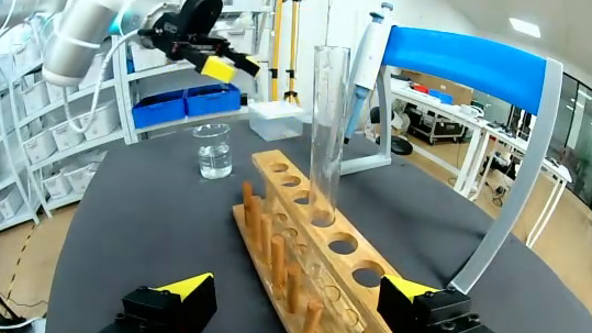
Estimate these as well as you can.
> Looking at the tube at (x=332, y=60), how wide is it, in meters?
0.019 meters.
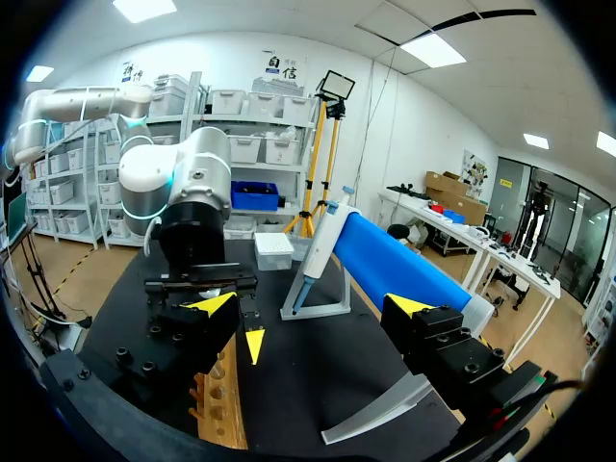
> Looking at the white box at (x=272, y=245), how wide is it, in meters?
0.108 meters.
